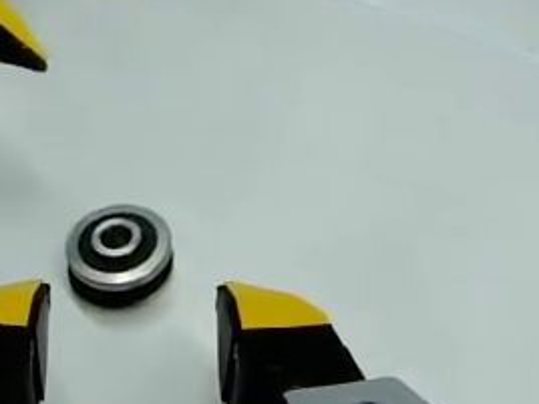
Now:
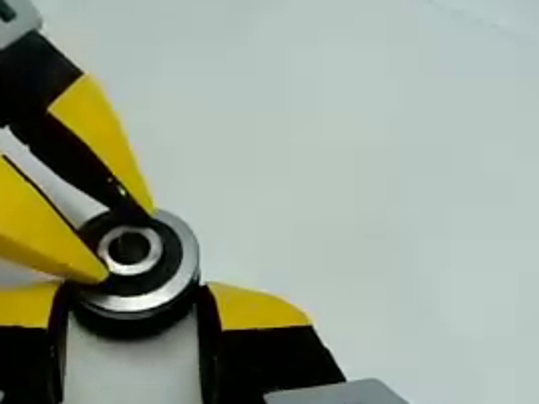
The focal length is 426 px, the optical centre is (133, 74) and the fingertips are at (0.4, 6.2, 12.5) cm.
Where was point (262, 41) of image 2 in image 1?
[246, 61]
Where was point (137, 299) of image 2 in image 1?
[122, 275]
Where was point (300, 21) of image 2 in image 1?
[283, 41]
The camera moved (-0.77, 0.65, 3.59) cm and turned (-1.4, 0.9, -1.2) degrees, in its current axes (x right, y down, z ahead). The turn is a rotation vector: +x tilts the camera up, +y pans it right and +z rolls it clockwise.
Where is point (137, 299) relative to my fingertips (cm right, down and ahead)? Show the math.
Same point in image 1: (122, 275)
Lens distortion: large, but it mostly cancels out here
Corrected for the turn = (122, 275) rotated by (1.4, -0.9, 1.2) degrees = (111, 262)
Disparity in y = 262 − 299 = -37 px
Pixels from centre = 262 − 74 = 188 px
Depth = (focal length × move down − pixels from centre × move ahead) ÷ disparity = (426 × 0.65 − 188 × 3.59) ÷ (-37) = (276.9 − 674.92) ÷ (-37) = -398.02 ÷ (-37) = 10.8 cm
Right of the camera ≈ 0.1 cm
Down from the camera ≈ 6.4 cm
Offset = (right, down, depth) − fingertips = (0.1, 6.4, 10.8) − (0.4, 6.2, 12.5) = (-0.3, 0.2, -1.7) cm
Between the fingers? yes
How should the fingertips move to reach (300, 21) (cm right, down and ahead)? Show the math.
Same point in image 1: (283, 41)
Lens distortion: too large to triangulate
Depth ≈ 29.9 cm
Right of the camera ≈ 12.5 cm
Down from the camera ≈ -4.0 cm
Offset = (right, down, depth) − fingertips = (12.5, -4.0, 29.9) − (0.4, 6.2, 12.5) = (12.1, -10.2, 17.4) cm
Between the fingers? no
